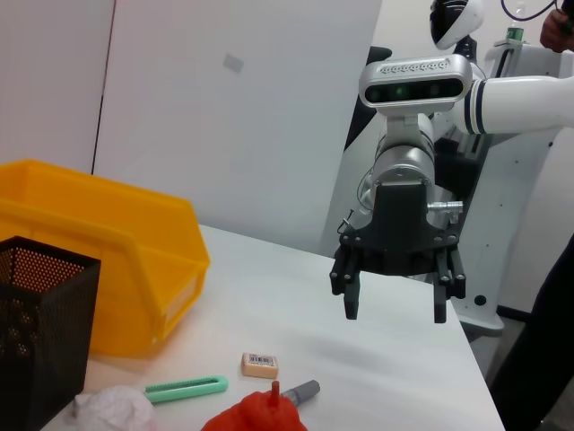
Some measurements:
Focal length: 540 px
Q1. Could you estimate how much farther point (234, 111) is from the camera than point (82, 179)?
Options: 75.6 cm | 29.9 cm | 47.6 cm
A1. 29.9 cm

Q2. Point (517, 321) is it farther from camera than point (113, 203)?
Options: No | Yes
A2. Yes

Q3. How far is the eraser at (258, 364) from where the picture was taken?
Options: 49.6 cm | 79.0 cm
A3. 49.6 cm

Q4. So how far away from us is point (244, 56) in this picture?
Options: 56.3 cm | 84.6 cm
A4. 84.6 cm

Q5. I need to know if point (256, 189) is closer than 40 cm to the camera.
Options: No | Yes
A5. No

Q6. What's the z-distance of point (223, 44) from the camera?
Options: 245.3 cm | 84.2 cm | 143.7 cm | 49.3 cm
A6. 84.2 cm

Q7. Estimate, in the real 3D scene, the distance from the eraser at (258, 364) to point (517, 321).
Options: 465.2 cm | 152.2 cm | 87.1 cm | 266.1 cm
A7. 266.1 cm

